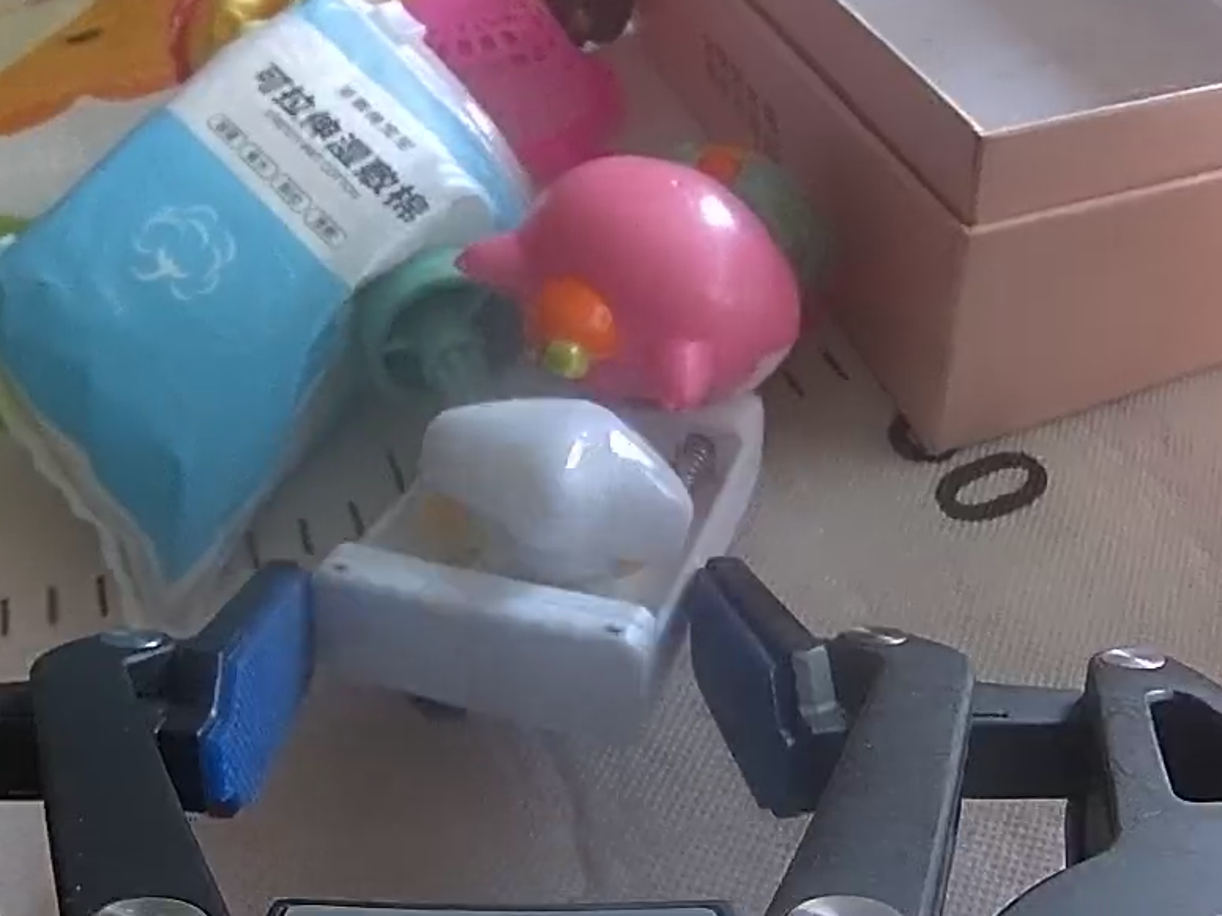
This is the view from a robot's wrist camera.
Question: If this photo were rotated 90 degrees counterclockwise, would the white battery charger be below or above the blue wipes pack?
Answer: above

Question: To touch the blue wipes pack, would the camera have to travel farther than the white battery charger is from it?
Answer: yes

Question: Panning a tight window horizontally from the blue wipes pack toward the small white toy at (549, 505): is that a pan to the left or right?
Answer: right

